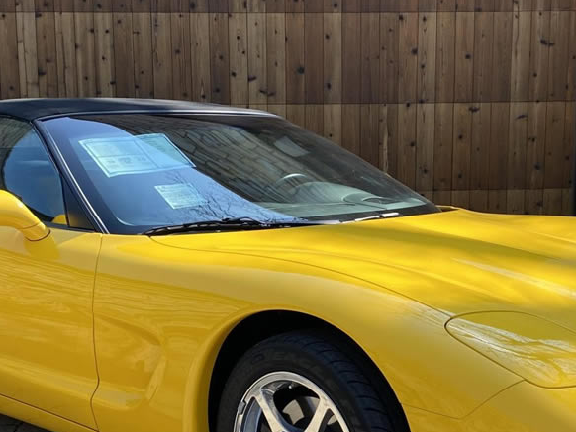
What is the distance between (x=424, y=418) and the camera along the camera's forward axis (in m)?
2.39

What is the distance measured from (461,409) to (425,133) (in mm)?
5811

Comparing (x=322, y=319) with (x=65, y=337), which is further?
(x=65, y=337)

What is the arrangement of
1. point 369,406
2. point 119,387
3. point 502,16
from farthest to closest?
point 502,16 → point 119,387 → point 369,406

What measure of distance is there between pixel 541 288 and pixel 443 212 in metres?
1.24

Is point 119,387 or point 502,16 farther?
point 502,16

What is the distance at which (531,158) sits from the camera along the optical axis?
801 cm

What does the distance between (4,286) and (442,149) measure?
16.5ft

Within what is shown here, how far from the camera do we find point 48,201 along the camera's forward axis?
3.59m

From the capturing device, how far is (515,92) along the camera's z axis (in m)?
7.98

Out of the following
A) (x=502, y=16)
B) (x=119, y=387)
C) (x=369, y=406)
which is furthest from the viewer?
(x=502, y=16)

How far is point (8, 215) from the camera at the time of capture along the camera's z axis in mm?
3403

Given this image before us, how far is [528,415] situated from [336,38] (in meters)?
5.95

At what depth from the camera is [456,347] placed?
2400 millimetres

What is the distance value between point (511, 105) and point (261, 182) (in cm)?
471

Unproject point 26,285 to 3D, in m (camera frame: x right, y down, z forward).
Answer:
(-0.86, 0.23, 3.44)

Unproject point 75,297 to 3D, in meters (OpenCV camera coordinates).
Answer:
(-0.66, 0.26, 3.25)

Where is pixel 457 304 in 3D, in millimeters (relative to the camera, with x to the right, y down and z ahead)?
(427, 224, 2566)

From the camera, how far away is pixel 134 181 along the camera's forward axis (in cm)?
352

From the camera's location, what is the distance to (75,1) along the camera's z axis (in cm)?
794

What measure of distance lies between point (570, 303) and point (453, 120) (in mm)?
5426

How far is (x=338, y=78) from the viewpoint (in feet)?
26.1

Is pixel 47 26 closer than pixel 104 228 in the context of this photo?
No
